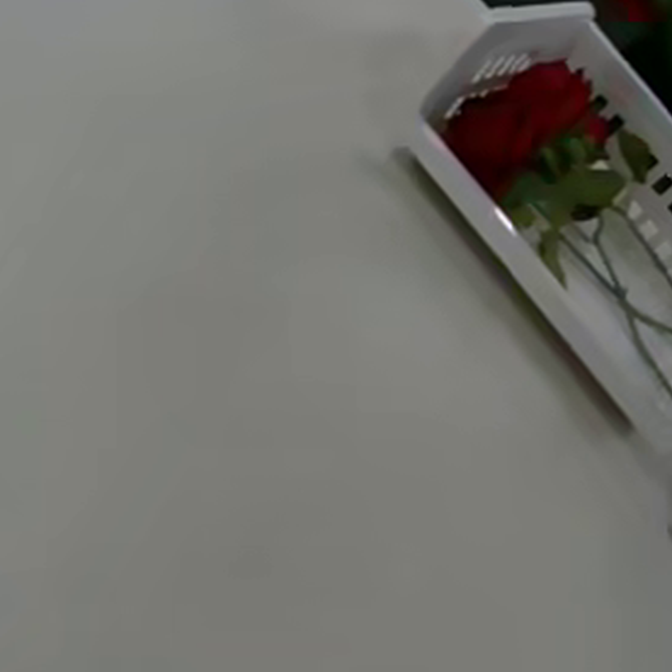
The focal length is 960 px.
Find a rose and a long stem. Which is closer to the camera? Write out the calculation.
Rose: at (498, 139), depth ≈ 77.7 cm
Long stem: at (646, 246), depth ≈ 94.1 cm
Compare the depths: 77.7 < 94.1
Answer: rose
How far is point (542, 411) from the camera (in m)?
0.714
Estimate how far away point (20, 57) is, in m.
0.576
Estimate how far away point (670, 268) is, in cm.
93.7
